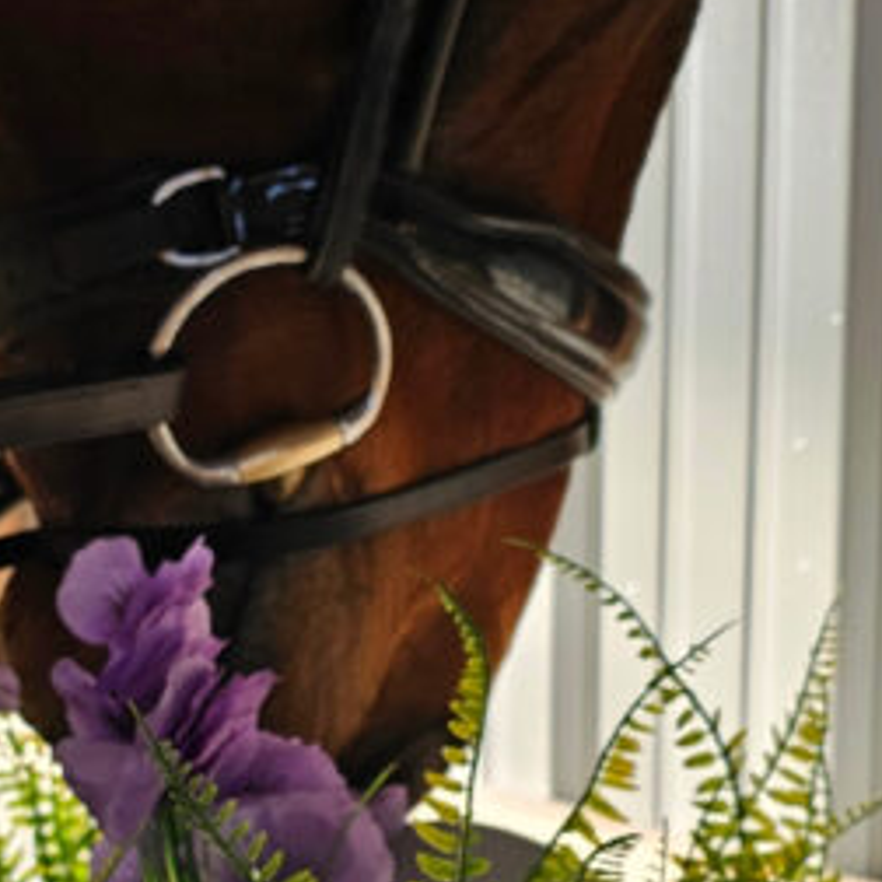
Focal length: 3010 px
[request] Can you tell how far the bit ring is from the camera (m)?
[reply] 0.959 metres
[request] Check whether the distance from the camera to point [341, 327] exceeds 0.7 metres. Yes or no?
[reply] yes
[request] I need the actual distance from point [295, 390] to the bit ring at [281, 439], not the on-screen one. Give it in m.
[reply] 0.016 metres
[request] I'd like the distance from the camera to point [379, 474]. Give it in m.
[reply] 0.986 metres
